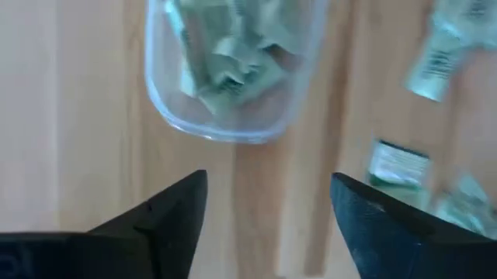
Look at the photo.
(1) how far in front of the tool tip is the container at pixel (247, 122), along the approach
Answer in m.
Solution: 0.097 m
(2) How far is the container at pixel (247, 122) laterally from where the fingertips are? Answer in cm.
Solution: 1.3 cm left
